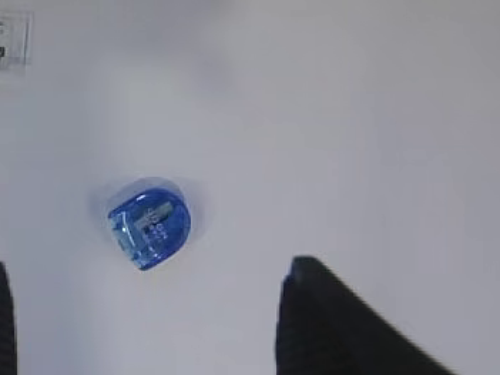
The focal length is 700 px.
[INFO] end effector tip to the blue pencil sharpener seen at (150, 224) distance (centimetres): 24.2
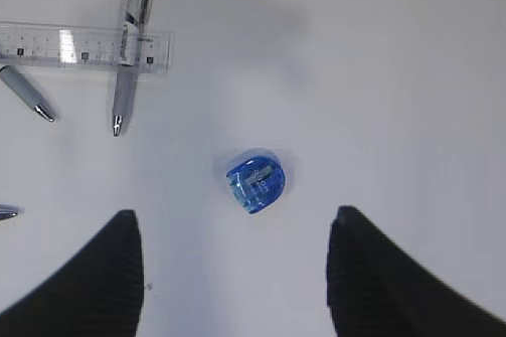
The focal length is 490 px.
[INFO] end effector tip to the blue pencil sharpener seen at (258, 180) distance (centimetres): 24.4
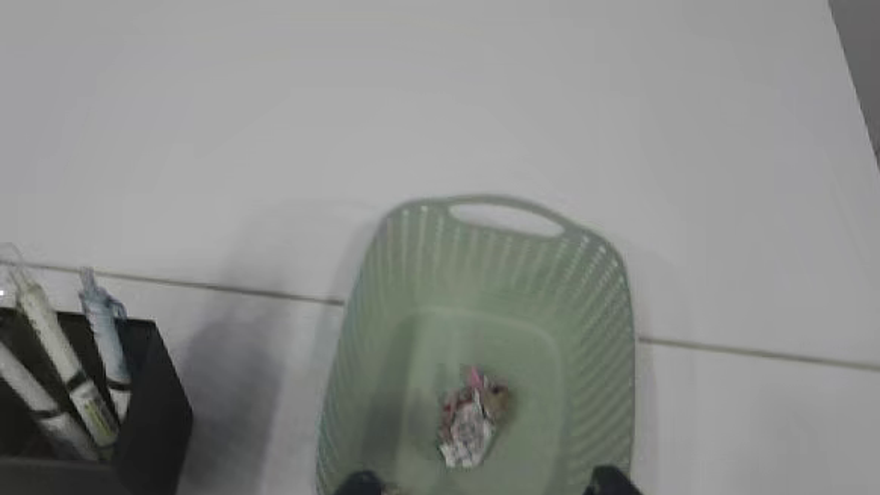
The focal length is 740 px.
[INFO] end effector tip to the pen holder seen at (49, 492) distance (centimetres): 29.4
